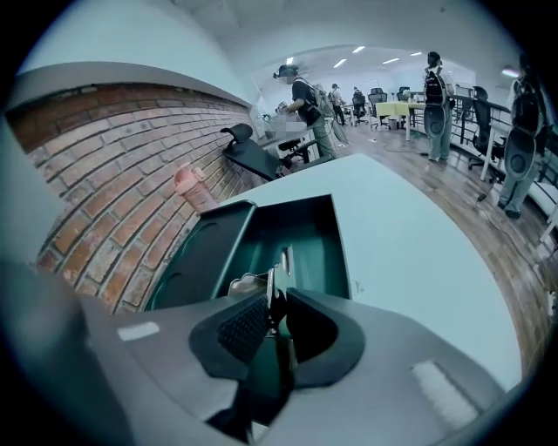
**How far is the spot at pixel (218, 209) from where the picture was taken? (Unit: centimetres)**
23.7 cm.

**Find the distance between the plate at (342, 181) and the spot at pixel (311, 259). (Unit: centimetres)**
I can't answer that: there isn't a plate in the photo.

